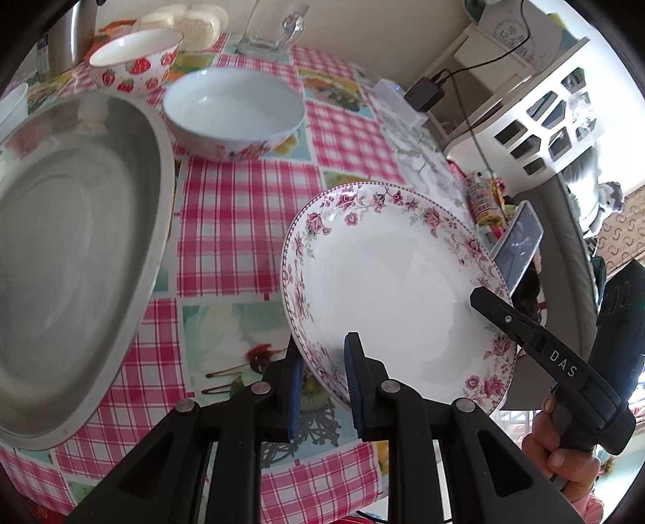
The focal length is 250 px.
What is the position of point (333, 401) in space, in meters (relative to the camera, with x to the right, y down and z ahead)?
(0.009, 0.091, 0.166)

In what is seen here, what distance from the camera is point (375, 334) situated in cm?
14.9

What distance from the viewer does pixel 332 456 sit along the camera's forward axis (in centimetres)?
14.9

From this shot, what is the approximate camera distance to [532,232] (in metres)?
0.287

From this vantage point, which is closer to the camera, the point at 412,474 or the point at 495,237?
the point at 412,474

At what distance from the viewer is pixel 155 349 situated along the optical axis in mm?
125

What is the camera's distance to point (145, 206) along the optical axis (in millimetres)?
107

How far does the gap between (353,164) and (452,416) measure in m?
0.260

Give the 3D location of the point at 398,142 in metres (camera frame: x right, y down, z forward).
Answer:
(0.119, -0.208, 0.327)

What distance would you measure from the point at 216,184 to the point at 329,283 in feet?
0.406

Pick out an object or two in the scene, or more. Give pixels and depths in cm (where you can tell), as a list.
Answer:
- steel pan (72, 250)
- white bowl (233, 112): 17.6 cm
- strawberry bowl (136, 61)

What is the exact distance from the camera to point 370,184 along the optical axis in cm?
16.9

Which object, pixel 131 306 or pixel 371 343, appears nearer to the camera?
pixel 131 306

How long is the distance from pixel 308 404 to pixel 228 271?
108 millimetres

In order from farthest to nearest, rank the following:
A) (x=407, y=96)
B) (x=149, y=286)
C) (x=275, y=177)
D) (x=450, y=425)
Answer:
(x=407, y=96) > (x=275, y=177) > (x=149, y=286) > (x=450, y=425)

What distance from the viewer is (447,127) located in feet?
1.685

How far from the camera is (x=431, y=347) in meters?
0.157

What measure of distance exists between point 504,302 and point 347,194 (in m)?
0.141
